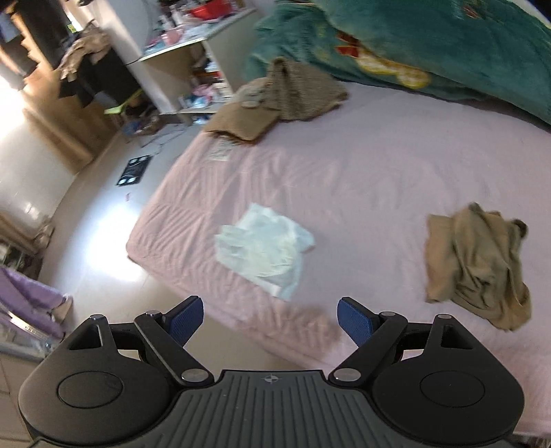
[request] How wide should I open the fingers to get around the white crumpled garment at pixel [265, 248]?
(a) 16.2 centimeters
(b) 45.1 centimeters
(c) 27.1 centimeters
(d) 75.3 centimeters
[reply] a
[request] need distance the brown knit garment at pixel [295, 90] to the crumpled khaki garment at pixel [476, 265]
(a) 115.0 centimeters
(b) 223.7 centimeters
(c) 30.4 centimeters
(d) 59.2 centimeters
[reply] d
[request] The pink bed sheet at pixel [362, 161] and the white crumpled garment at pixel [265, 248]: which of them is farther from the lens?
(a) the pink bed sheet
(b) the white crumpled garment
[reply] a
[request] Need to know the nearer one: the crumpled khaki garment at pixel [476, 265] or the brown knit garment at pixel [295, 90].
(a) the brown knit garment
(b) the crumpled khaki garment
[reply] b
